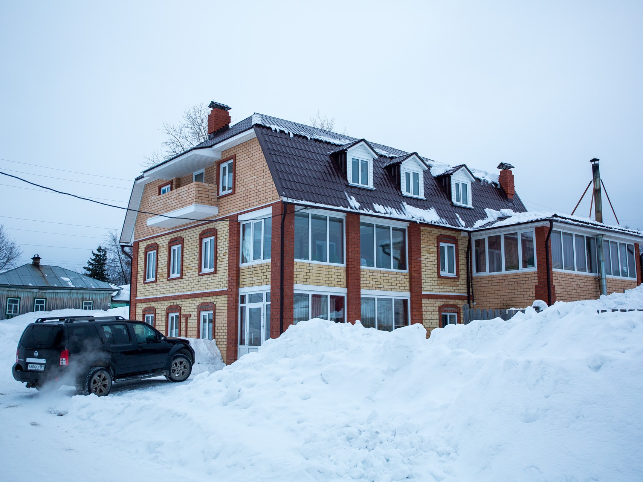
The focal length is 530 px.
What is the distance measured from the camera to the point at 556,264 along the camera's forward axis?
19.7 m

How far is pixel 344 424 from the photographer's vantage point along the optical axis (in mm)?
7023

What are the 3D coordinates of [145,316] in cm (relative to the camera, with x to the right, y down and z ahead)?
(-791, 341, 2365)

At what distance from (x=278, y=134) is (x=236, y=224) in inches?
133

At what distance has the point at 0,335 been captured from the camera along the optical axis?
25814 millimetres

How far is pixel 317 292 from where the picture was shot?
1684 centimetres

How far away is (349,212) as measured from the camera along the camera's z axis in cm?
1751

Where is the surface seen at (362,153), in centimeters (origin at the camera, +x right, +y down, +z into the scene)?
(149, -313, 1892)

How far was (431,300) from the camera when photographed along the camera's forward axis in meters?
20.0

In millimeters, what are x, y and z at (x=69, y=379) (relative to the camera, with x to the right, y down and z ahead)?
(-5549, 3040, 11608)

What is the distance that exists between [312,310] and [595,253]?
503 inches

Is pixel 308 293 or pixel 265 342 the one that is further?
pixel 308 293

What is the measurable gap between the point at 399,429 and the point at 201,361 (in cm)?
1154

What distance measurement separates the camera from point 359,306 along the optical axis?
1761cm

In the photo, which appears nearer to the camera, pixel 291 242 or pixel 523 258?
pixel 291 242

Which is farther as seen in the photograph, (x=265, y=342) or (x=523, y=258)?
(x=523, y=258)

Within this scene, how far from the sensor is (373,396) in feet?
27.0

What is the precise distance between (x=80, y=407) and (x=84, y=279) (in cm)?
3567

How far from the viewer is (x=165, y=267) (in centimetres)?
2221

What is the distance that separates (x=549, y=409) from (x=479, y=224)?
16234 mm

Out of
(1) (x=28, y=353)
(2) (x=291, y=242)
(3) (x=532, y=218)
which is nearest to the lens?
(1) (x=28, y=353)

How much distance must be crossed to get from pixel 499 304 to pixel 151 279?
579 inches

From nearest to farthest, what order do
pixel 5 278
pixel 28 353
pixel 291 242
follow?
pixel 28 353
pixel 291 242
pixel 5 278
